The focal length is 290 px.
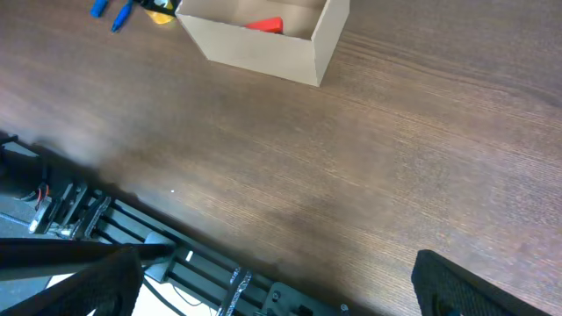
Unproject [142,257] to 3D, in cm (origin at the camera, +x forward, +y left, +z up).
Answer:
(30.5, 14.6, -10.9)

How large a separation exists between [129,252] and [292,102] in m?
0.35

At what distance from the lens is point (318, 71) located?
388 millimetres

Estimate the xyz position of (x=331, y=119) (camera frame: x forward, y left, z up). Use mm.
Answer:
(390, -72, 51)

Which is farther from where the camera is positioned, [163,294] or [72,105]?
[72,105]

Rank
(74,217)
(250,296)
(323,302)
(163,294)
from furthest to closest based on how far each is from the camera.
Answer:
(74,217) → (163,294) → (250,296) → (323,302)

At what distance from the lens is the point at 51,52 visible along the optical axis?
550mm

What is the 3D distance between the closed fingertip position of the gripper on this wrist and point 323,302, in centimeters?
25.1

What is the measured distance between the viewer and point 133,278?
0.09 m

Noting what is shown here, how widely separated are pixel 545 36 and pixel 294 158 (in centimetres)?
35.6

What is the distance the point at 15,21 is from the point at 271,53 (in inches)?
23.93

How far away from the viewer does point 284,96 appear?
0.41 metres

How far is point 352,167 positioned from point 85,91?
47.5 centimetres

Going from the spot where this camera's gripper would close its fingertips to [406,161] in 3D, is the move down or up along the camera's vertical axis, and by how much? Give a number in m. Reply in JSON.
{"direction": "up", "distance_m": 0.030}

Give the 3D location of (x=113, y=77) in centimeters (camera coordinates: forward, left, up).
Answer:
(49.7, 28.9, 13.9)

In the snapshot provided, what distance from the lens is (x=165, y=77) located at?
0.47 meters

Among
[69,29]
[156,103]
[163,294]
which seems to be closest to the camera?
[163,294]

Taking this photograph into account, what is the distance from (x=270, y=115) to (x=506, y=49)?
1.052ft

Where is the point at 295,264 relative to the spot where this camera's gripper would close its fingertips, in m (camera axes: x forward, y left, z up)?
(0.251, -0.021, -0.096)

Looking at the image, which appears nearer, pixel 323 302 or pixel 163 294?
pixel 323 302

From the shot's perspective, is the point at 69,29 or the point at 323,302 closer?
the point at 323,302

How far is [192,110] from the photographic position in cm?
44.2

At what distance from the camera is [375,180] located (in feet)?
1.16

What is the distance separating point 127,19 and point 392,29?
1.543 ft

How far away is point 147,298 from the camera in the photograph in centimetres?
37.1

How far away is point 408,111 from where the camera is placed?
37.0cm

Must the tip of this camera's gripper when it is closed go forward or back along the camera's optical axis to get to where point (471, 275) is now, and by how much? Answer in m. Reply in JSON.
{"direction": "back", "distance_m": 0.022}
